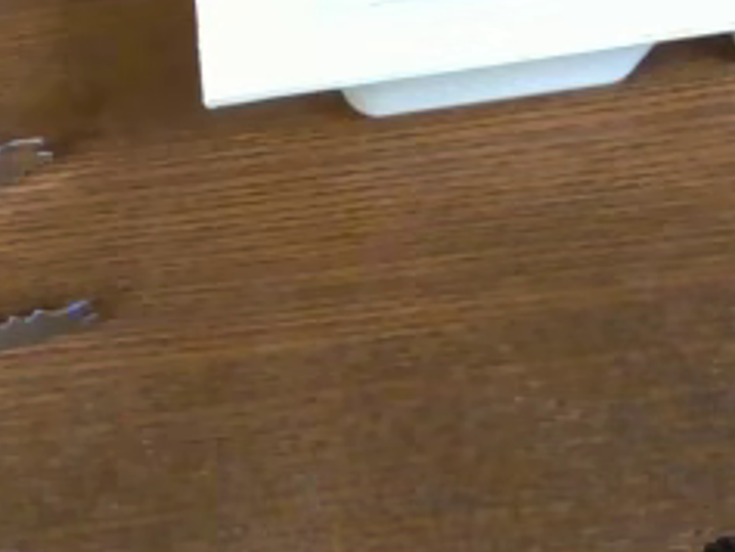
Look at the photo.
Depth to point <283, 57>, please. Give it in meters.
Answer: Maybe 0.161 meters.
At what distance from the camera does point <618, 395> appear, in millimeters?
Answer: Looks like 186 millimeters.
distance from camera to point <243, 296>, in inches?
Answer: 7.7 inches, roughly.
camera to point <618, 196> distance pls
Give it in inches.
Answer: It's about 8.0 inches away.
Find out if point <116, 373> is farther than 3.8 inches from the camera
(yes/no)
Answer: Yes.
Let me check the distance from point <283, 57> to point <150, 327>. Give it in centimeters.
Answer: It's about 6.3 centimeters.
